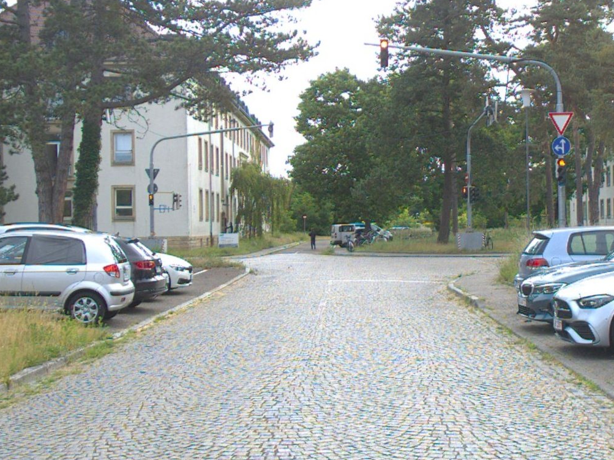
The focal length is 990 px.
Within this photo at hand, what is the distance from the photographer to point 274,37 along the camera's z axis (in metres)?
35.3

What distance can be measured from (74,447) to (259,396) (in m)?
2.17

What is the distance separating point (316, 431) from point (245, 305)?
13.0m

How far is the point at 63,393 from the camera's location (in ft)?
32.5

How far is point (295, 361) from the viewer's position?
11.3 metres

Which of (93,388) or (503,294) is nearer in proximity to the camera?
(93,388)

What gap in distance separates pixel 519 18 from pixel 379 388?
4831 centimetres

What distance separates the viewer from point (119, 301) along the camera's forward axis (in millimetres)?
16550

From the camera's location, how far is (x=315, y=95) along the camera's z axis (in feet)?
250

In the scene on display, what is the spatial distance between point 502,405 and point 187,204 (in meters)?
57.9

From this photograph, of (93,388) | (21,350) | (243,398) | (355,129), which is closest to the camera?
(243,398)

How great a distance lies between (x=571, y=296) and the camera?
1190 cm

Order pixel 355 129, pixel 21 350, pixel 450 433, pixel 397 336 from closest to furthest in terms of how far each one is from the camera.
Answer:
pixel 450 433 < pixel 21 350 < pixel 397 336 < pixel 355 129

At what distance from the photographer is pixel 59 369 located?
39.0 feet

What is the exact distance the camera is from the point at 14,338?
12.1 metres

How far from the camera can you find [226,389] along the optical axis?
9.40 metres

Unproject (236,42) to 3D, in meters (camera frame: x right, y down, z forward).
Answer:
(-2.45, -6.30, 35.21)

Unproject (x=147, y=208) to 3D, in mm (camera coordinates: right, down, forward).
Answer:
(-10376, -1358, 65738)

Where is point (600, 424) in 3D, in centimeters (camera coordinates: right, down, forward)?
(235, 148, 774)

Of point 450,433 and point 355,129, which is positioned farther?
point 355,129

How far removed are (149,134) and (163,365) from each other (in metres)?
55.3

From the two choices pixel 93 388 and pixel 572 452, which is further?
pixel 93 388

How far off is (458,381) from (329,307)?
30.2 feet
